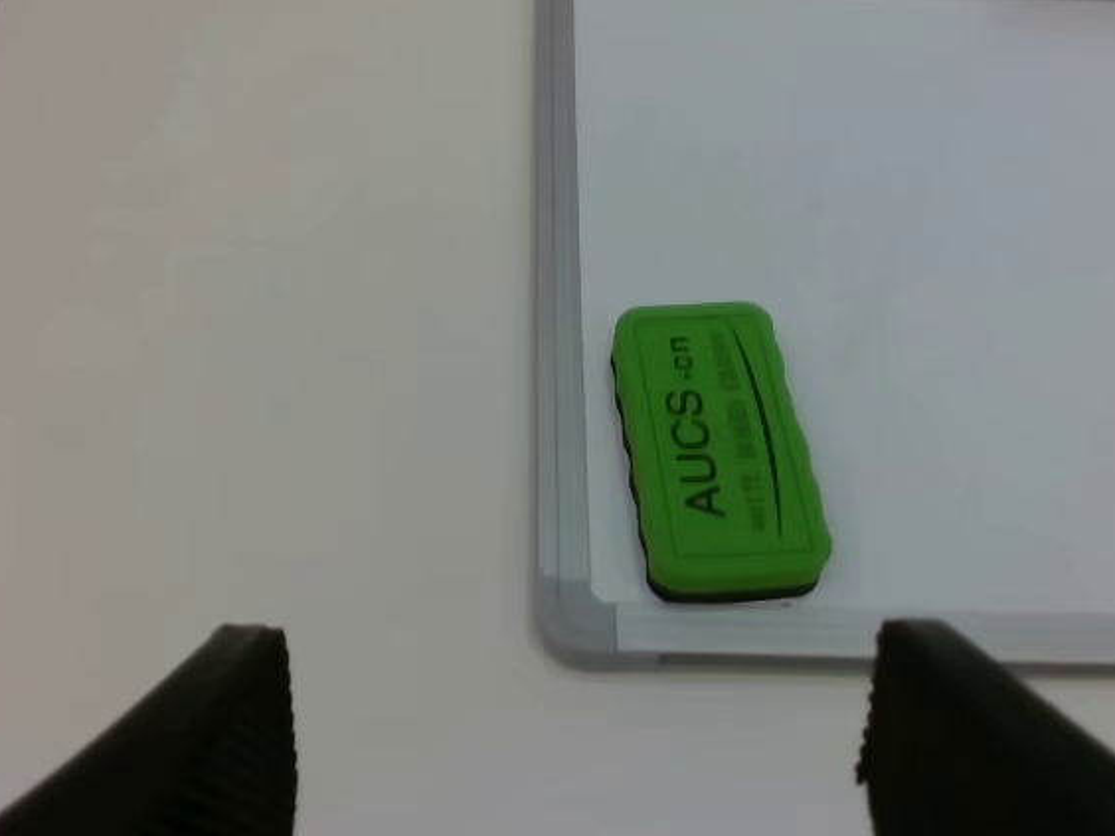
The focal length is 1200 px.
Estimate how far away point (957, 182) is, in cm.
48.4
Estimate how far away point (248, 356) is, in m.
0.418
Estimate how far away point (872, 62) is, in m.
0.522
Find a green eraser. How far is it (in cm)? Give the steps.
Location: (720, 451)
Edges: (628, 468), (804, 436)
Apparent size = sqrt((804 - 628)^2 + (468 - 436)^2) = 179 px
True size: about 5.7 cm
Distance = focal length * true size / apparent size = 1200 * 5.7 / 179 = 38.2 cm
